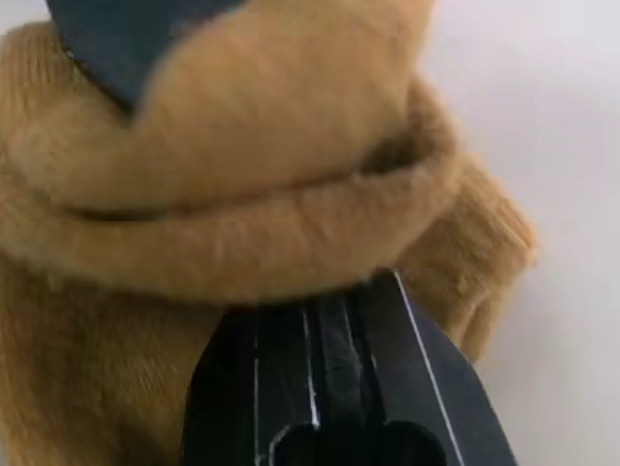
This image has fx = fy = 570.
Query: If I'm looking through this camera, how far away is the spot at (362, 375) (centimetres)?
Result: About 6.4 cm
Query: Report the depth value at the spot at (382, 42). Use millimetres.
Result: About 62 mm
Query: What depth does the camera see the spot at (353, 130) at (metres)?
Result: About 0.062 m
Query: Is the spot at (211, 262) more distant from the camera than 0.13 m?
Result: No
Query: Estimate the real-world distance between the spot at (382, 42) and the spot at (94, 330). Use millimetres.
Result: About 55 mm
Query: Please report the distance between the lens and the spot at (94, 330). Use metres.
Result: About 0.079 m
